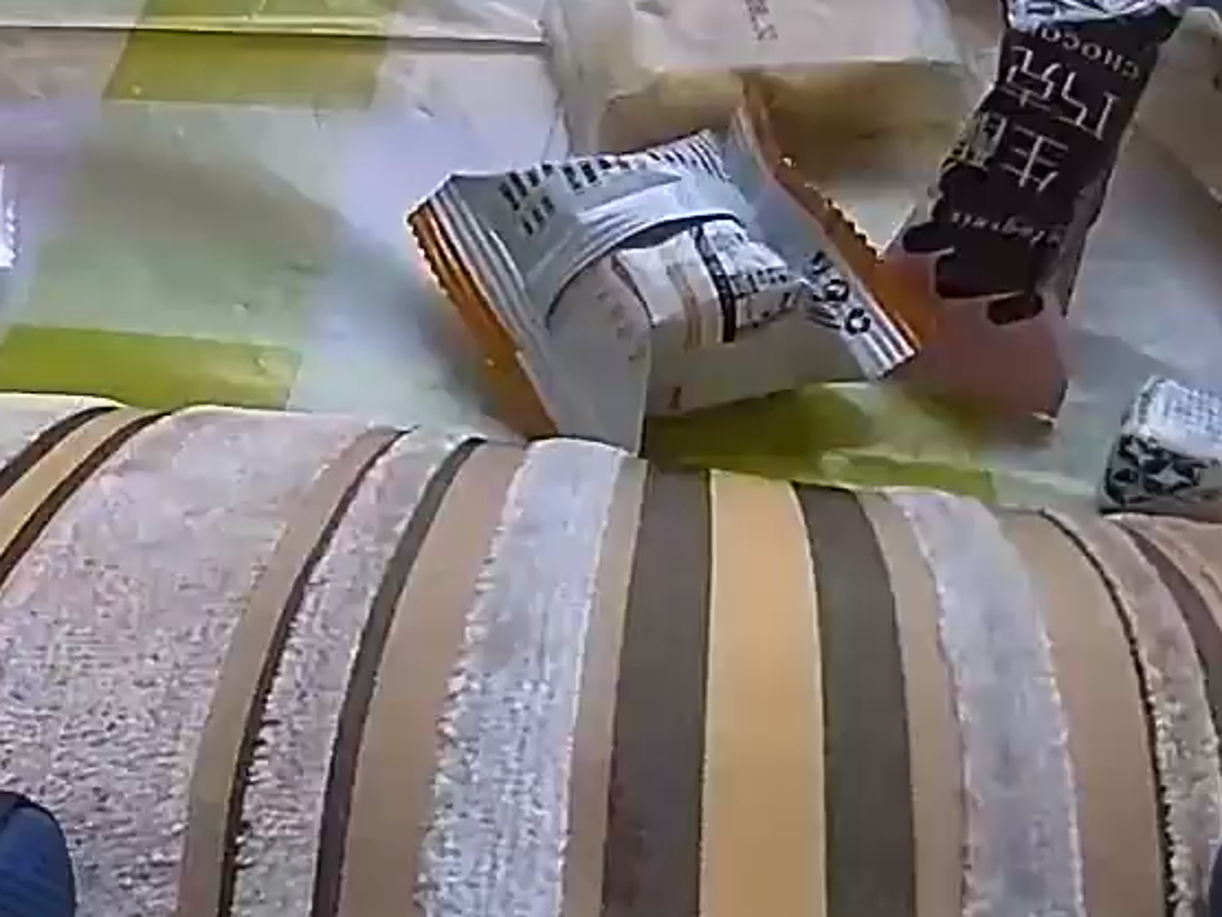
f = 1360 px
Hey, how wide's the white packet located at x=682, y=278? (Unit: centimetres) 4.1 cm
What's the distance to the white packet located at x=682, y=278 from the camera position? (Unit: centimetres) 19.6 cm
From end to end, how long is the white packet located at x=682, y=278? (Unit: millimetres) 62 mm
